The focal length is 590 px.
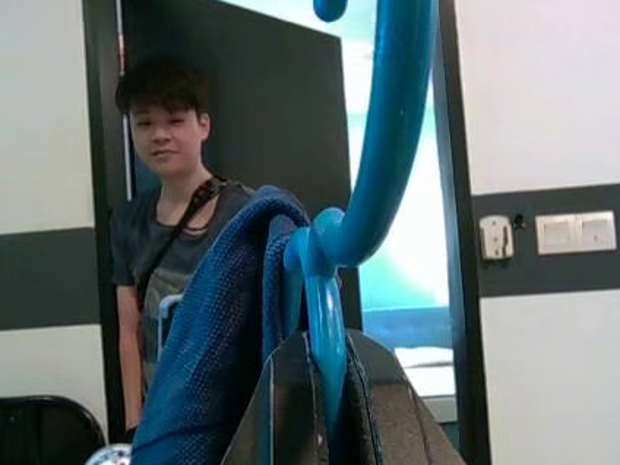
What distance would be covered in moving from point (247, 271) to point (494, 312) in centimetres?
119.7

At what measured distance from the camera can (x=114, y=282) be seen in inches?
49.26

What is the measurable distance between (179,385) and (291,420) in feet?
0.172

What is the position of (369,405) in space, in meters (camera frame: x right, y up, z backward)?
(0.008, -0.023, -0.078)

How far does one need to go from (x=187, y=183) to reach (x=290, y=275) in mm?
1131

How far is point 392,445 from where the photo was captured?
7.3 centimetres

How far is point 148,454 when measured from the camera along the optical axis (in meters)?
0.118

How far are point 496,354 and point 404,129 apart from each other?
1.255 metres

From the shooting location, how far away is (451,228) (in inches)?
50.51

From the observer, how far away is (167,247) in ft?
3.973

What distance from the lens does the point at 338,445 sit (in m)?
0.080

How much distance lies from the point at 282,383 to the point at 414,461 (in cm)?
2.0

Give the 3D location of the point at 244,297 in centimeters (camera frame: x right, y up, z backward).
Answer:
(-1.4, -1.4, -12.3)

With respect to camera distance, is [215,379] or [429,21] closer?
[429,21]

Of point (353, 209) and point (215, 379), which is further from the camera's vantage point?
point (215, 379)

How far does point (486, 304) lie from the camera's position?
1.243m

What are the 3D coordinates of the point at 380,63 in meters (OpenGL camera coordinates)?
(0.008, 0.019, -0.068)

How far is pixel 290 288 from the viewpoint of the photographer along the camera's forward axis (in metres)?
0.115

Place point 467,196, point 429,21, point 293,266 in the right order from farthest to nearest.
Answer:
point 467,196 → point 293,266 → point 429,21

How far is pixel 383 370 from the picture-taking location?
0.086 meters

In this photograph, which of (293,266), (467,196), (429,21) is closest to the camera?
(429,21)

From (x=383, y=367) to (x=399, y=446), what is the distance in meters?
0.015

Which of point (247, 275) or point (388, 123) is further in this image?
point (247, 275)
